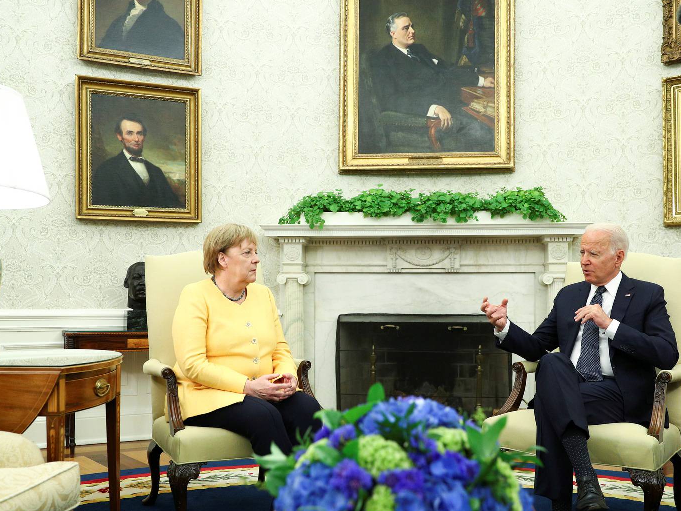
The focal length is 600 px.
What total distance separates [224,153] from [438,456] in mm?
4408

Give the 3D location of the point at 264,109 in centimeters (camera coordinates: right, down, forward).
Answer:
(-62, -122, 510)

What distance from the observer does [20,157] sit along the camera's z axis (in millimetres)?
2536

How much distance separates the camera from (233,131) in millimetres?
5092

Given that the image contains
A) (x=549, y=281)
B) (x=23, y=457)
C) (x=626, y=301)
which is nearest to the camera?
(x=23, y=457)

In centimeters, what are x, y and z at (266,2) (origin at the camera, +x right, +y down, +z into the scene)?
(-61, -212, 512)

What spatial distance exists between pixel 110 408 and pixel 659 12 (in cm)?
474

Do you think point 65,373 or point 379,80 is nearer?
point 65,373

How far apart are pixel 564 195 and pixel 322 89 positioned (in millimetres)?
2190

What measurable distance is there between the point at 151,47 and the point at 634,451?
14.7ft

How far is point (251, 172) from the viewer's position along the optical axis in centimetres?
508

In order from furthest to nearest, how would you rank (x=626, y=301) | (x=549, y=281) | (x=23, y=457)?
(x=549, y=281)
(x=626, y=301)
(x=23, y=457)

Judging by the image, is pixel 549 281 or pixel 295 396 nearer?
pixel 295 396

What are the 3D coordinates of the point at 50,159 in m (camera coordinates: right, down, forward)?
(-2.20, -0.73, 4.78)

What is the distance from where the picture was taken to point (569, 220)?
4.75 meters

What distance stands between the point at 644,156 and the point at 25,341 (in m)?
4.95

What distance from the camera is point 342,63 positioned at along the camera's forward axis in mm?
4999

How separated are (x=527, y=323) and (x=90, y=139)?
3.69m

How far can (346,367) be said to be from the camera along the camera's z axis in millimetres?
4911

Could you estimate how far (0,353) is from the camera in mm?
2944

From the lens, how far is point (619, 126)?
4.67 m

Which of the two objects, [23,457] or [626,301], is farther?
[626,301]

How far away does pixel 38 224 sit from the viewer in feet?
15.6
